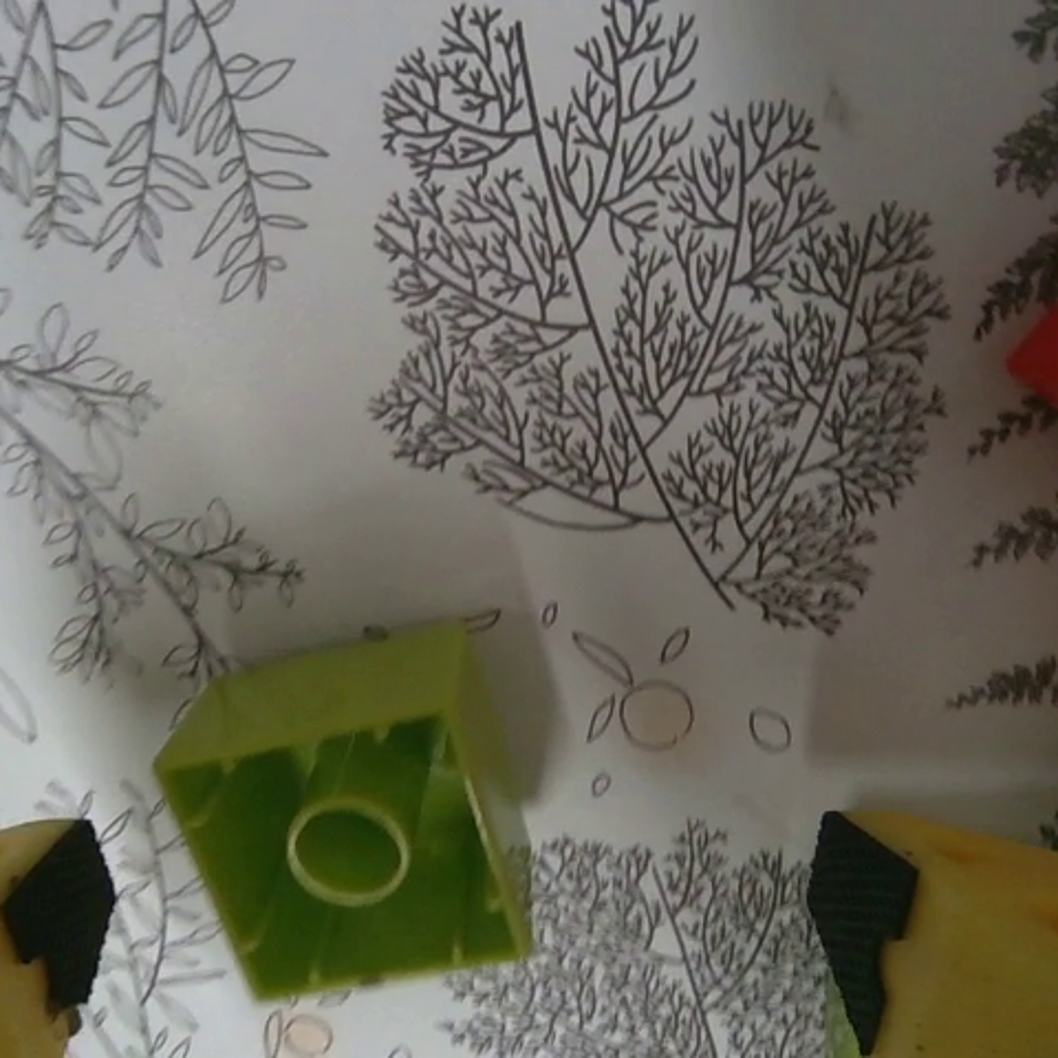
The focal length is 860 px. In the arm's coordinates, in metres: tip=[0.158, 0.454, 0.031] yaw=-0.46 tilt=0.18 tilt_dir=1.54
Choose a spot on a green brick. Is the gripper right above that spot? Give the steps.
Green brick: at (340, 783)
Spot straight below the gripper: (462, 856)
Offset right in the image ≈ -0.013 m
Offset up in the image ≈ 0.010 m
Image right, in the arm's axes = (cos(yaw), sin(yaw)) = (cos(-0.46), sin(-0.46)) = (0.896, -0.444)
Image up, in the arm's axes = (-sin(yaw), cos(yaw)) = (0.444, 0.896)
Move = offset right × image right + offset up × image up = -0.013 × (0.896, -0.444) + 0.010 × (0.444, 0.896) = (-0.007, 0.015) m
Goal = tip + move = (0.158, 0.454) + (-0.007, 0.015) = (0.151, 0.469) m
Length of the move = √((-0.007)² + 0.015²) = 0.017 m
Lined up (within 0.02 m)? 0.017 < 0.02, so yes
